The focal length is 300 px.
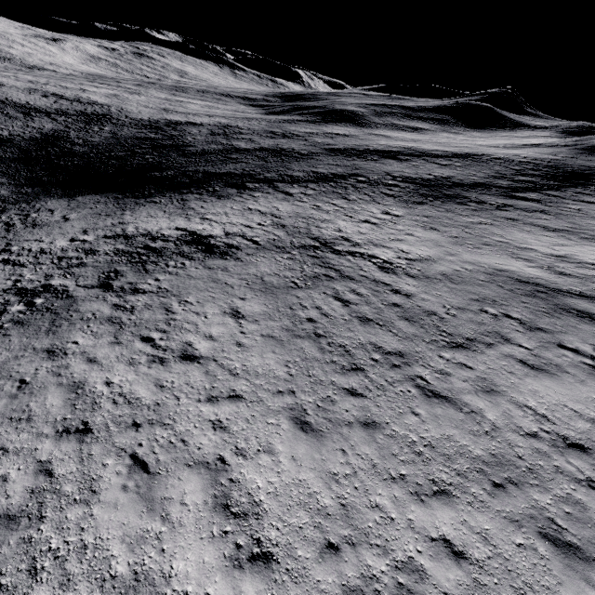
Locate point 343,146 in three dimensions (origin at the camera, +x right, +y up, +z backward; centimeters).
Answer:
(800, 2626, -5172)

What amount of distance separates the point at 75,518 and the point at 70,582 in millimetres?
1191

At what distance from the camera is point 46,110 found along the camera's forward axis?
6450 cm

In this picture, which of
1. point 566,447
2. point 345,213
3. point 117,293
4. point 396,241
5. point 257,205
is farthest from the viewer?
point 257,205

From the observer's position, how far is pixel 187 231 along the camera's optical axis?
23516 millimetres

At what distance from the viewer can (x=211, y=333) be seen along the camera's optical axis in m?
12.1

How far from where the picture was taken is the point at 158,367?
409 inches

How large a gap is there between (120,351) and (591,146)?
212ft

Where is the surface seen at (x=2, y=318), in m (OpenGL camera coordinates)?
(-13.57, -0.96, -13.68)

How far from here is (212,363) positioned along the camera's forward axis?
1048 cm

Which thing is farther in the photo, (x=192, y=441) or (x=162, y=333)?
(x=162, y=333)

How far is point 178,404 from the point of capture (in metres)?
8.95

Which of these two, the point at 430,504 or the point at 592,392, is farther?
the point at 592,392

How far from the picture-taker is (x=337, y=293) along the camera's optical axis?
14656 millimetres

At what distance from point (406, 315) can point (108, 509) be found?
11639 mm

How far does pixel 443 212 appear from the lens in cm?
2602

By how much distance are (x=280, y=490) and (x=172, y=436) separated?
329 centimetres

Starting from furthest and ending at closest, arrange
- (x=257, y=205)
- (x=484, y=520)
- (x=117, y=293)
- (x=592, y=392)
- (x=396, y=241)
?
(x=257, y=205) → (x=396, y=241) → (x=117, y=293) → (x=592, y=392) → (x=484, y=520)

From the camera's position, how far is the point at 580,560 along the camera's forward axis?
18.8ft

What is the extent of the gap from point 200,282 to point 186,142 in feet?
155

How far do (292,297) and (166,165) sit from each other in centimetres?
3873

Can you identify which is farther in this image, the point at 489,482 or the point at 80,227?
the point at 80,227

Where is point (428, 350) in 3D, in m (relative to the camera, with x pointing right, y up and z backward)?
(4.82, -1.97, -10.98)
